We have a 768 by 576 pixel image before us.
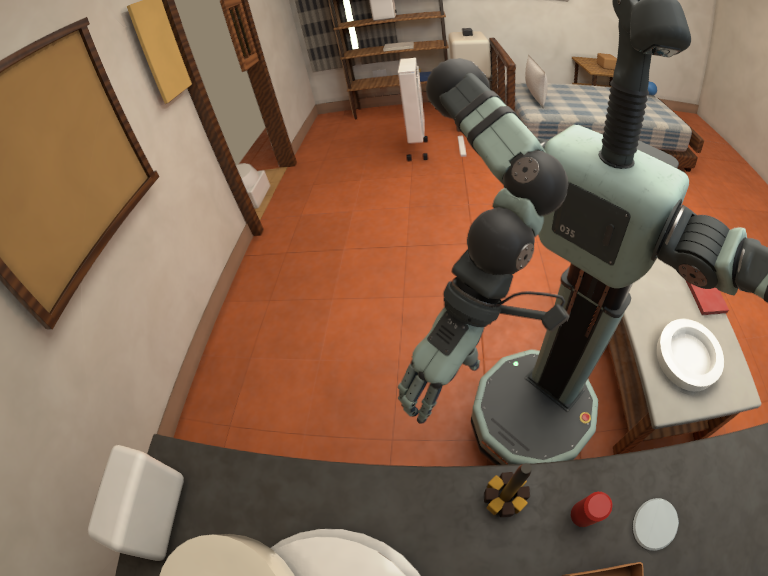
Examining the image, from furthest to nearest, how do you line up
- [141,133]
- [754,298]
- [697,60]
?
[697,60], [754,298], [141,133]

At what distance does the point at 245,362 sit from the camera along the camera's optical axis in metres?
2.04

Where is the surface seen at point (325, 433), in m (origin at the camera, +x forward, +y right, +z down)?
(1.700, -0.273, 0.679)

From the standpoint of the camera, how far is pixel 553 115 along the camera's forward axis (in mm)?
2594

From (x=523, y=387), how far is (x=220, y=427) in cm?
147.8

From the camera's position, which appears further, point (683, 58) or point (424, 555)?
point (683, 58)

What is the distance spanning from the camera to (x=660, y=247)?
1.723 ft

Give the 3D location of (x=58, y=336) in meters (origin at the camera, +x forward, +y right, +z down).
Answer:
(1.122, -1.273, 0.190)

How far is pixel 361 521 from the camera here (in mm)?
664

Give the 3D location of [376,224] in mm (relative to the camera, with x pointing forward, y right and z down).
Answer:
(2657, -52, -442)

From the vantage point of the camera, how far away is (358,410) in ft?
5.77

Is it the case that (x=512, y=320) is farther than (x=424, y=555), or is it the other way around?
(x=512, y=320)

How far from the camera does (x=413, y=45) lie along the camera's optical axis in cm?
336.0

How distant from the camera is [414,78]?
2.59 metres

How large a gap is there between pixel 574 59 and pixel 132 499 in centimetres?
474.8

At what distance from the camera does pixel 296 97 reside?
3616 mm

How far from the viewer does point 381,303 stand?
7.142 feet

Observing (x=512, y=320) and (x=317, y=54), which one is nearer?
(x=512, y=320)

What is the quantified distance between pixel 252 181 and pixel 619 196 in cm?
292.4

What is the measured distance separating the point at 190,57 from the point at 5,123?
128.4cm

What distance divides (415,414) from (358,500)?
371 millimetres

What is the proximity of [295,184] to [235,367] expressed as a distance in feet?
5.89

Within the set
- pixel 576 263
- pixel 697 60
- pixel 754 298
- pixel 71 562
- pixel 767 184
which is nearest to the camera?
pixel 576 263
